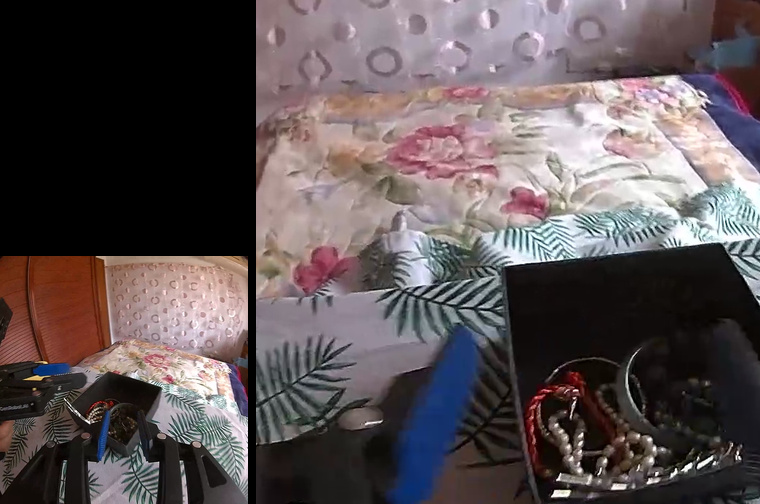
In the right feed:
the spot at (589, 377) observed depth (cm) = 23
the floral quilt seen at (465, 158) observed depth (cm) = 100
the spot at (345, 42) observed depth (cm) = 172
